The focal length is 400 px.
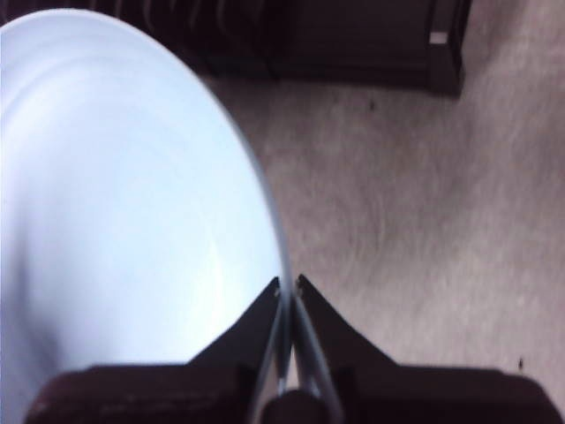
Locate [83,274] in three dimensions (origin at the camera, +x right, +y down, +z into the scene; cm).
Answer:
(-9.2, 2.9, 17.9)

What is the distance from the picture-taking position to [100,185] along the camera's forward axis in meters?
0.170

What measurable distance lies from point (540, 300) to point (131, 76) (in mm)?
224

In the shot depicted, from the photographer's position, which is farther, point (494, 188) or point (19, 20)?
point (494, 188)

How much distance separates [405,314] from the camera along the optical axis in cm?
24.0

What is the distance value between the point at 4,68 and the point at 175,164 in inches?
3.50

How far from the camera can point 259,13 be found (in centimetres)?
24.2

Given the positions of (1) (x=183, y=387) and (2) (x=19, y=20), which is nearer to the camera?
(1) (x=183, y=387)

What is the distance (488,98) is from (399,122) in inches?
1.93

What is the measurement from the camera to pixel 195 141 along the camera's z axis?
147mm

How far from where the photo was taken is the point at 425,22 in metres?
0.231

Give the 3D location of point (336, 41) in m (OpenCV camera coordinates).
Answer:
(0.030, -0.108, 0.253)

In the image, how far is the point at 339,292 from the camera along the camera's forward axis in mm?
258

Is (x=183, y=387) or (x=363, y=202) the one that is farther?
(x=363, y=202)

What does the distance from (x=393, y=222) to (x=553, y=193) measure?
84mm

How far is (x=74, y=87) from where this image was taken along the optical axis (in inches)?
6.52

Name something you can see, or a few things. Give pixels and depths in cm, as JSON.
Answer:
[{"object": "rack", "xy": [353, 45], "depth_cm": 24.9}, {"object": "plate", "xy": [133, 203], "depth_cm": 16.4}]

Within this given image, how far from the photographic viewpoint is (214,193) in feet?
0.482
